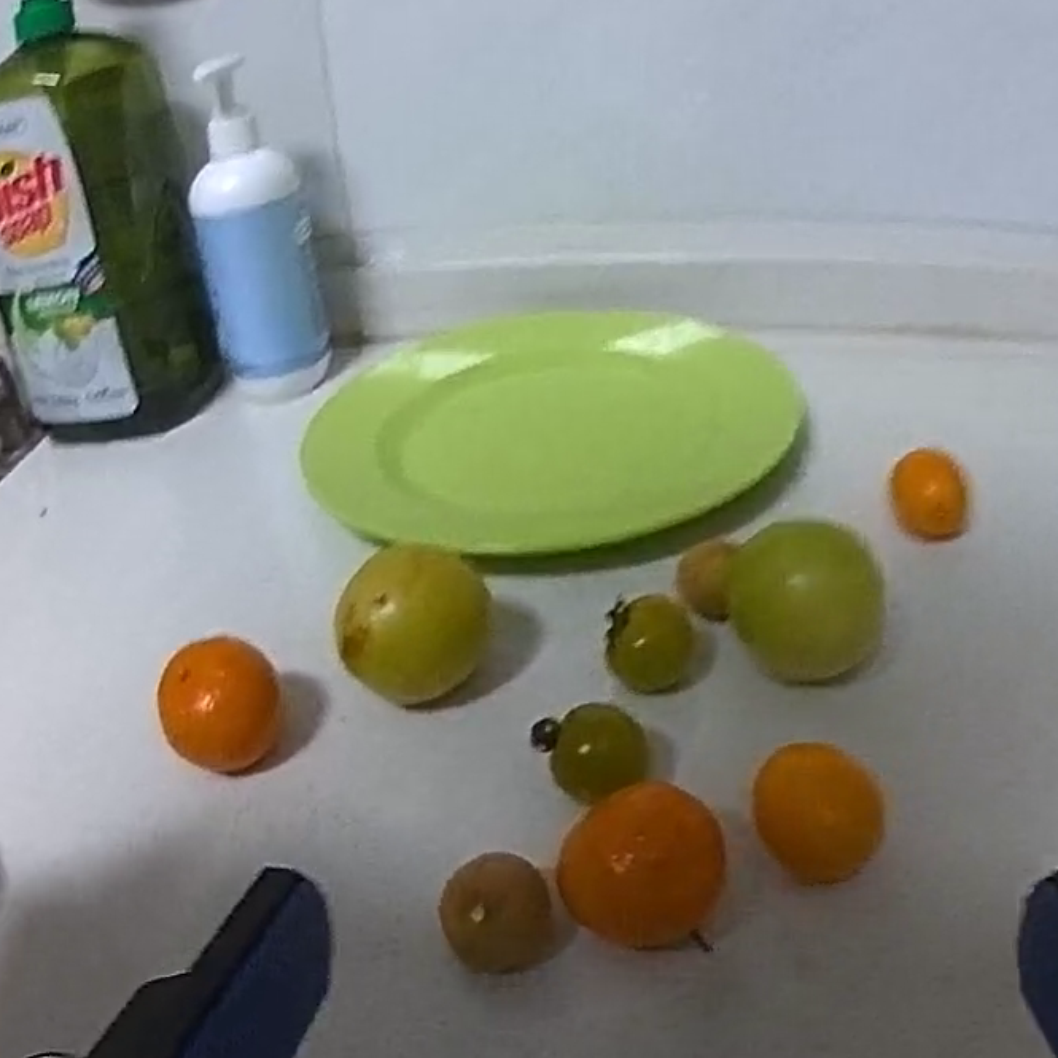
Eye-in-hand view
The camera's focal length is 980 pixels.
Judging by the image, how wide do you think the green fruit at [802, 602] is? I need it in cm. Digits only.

4.9

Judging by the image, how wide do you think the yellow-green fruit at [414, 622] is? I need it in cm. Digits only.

4.8

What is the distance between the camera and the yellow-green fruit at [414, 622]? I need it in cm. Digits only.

27.7

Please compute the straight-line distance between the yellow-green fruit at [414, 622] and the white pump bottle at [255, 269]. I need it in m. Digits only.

0.275

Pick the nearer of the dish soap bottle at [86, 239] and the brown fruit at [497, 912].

brown fruit

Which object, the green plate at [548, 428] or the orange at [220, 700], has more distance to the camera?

green plate

